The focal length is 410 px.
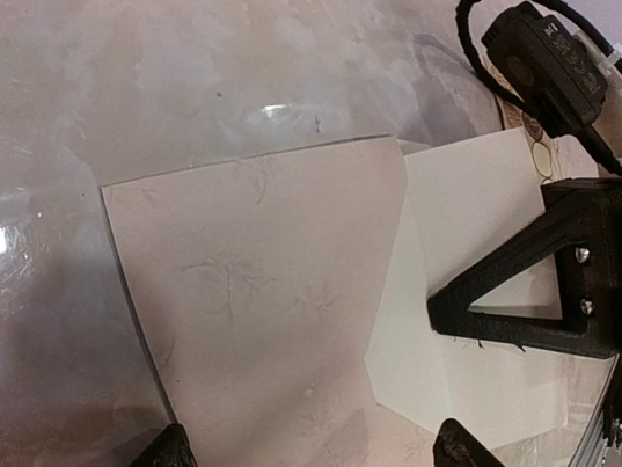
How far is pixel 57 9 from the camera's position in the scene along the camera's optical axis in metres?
0.088

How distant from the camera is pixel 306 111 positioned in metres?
0.138

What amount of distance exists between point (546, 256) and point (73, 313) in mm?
150

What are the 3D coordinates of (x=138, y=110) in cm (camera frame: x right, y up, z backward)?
(-4.7, 3.4, -10.1)

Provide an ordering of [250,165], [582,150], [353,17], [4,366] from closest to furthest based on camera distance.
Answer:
[4,366], [250,165], [353,17], [582,150]

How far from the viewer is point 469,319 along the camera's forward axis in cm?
14.7

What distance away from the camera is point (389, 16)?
0.181 m

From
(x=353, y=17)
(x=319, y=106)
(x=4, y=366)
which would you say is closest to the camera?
(x=4, y=366)

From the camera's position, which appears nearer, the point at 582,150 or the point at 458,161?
the point at 458,161

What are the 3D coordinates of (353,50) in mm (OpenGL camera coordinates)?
(18, 76, -159)

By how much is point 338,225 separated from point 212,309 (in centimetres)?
5.3

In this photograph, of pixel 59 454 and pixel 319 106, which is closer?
pixel 59 454

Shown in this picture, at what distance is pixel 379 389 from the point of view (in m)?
0.139

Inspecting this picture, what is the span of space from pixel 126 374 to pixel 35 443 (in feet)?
0.099

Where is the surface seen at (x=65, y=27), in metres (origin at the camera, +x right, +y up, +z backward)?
(-0.068, 0.058, -0.090)

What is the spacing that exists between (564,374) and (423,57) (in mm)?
169

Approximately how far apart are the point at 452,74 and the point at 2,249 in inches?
8.66

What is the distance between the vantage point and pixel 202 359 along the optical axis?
0.103 meters

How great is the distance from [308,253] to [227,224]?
1.14 inches

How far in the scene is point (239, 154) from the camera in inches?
4.69

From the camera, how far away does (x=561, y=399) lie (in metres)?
0.156

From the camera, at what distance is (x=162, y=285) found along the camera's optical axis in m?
0.100
